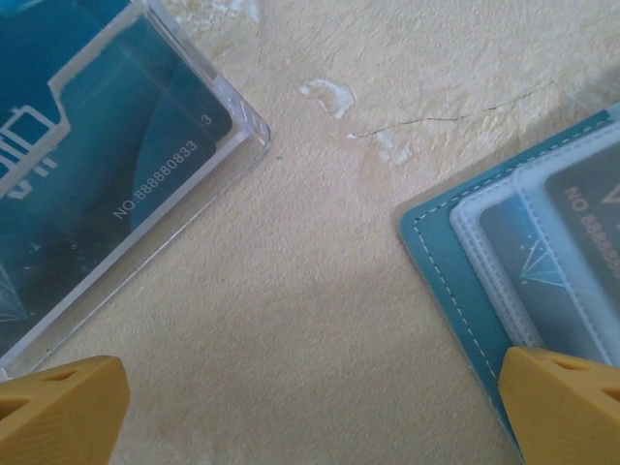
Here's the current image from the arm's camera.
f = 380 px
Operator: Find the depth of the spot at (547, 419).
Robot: 7.7 centimetres
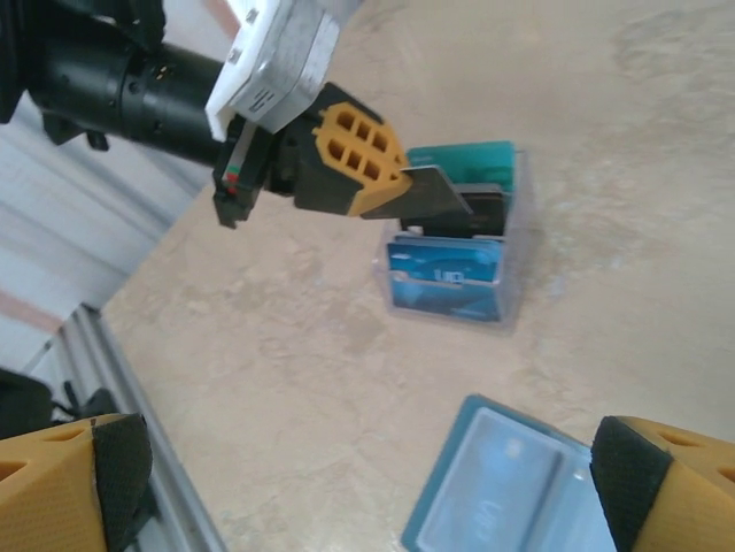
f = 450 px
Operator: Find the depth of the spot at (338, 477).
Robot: 33.3 centimetres
